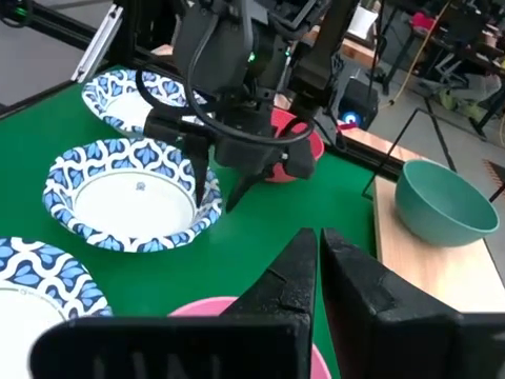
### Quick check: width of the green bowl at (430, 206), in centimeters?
My estimate is 12.6 centimeters.

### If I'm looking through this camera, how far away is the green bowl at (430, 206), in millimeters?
About 430 millimeters.

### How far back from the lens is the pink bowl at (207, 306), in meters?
About 0.267 meters from the camera.

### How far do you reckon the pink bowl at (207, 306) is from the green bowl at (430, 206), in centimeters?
About 29.9 centimeters.

